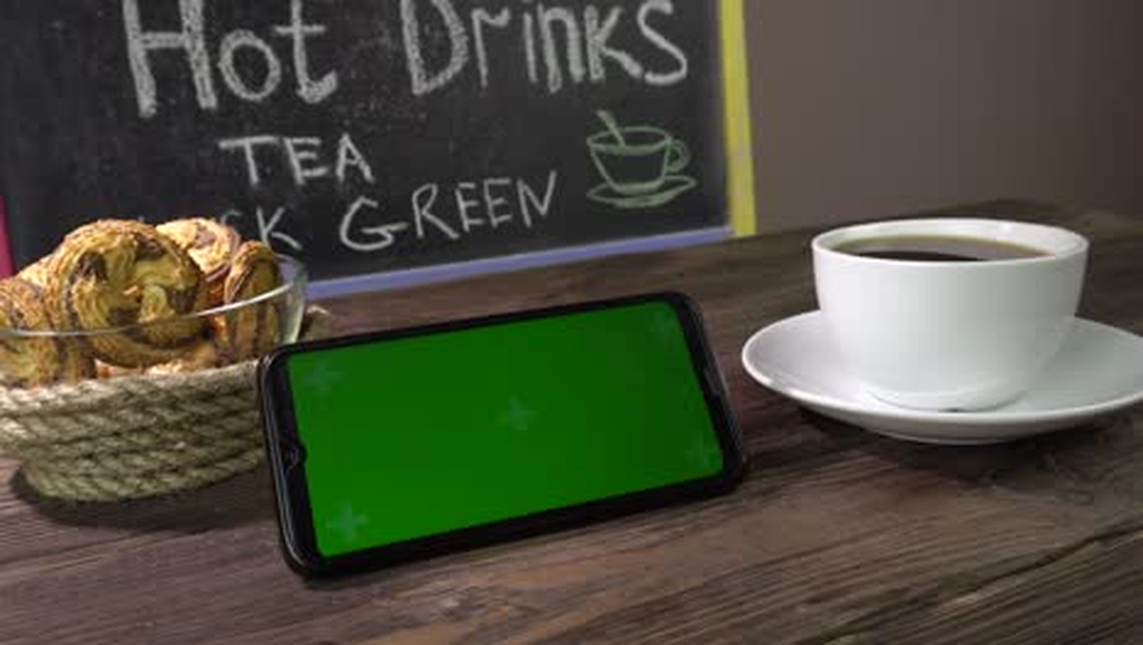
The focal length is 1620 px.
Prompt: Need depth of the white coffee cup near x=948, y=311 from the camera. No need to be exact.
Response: It's about 0.57 m away.

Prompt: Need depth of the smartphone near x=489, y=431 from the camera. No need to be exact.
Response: It's about 0.55 m away.

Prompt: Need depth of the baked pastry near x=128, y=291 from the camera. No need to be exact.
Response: It's about 0.59 m away.

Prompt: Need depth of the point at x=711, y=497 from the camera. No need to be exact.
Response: It's about 0.56 m away.

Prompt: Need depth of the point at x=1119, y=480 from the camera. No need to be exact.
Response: It's about 0.55 m away.

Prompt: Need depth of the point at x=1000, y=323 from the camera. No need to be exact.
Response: It's about 0.57 m away.

